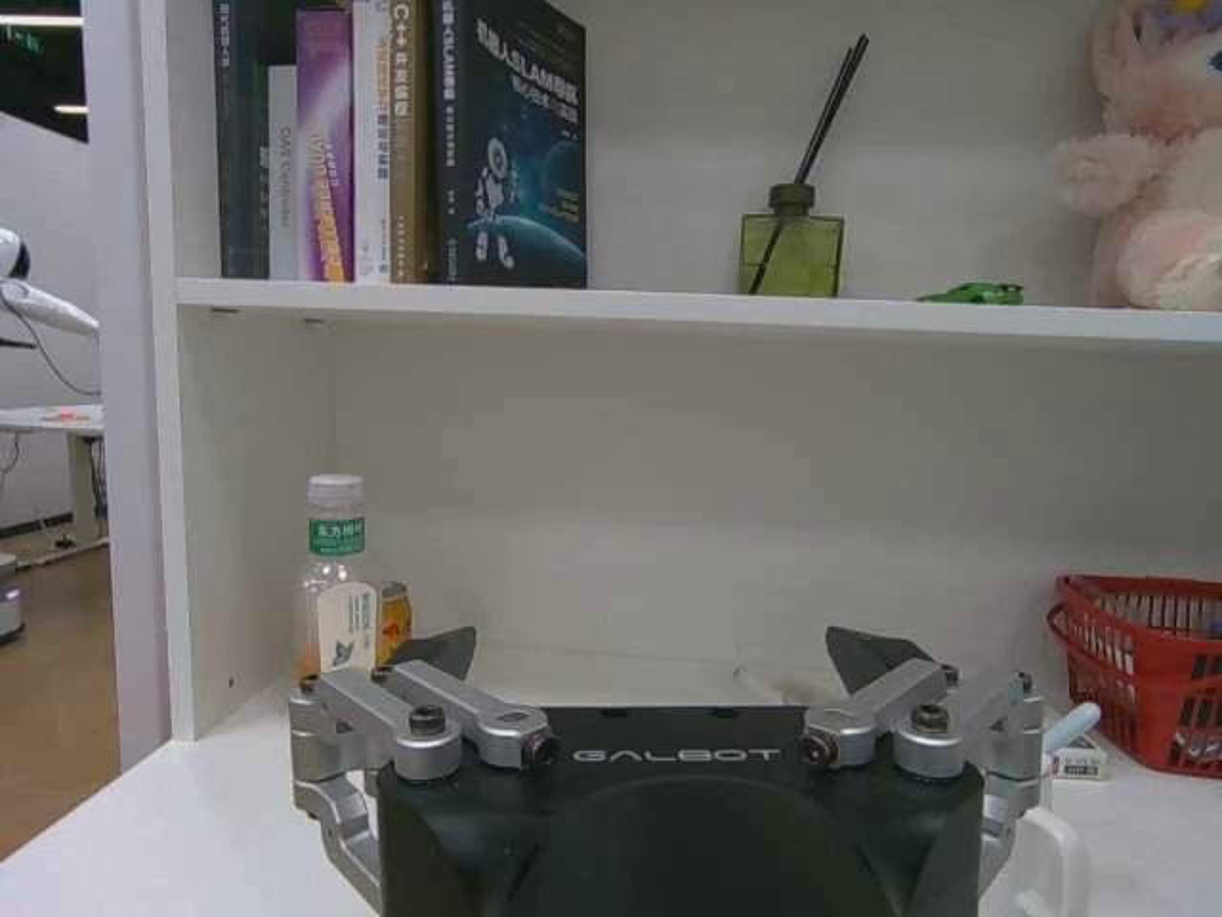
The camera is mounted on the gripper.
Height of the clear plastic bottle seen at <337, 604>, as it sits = 19.7 cm.
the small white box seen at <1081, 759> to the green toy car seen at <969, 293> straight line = 36.2 cm.
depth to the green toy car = 55.4 cm.
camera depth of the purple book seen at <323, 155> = 56.7 cm.
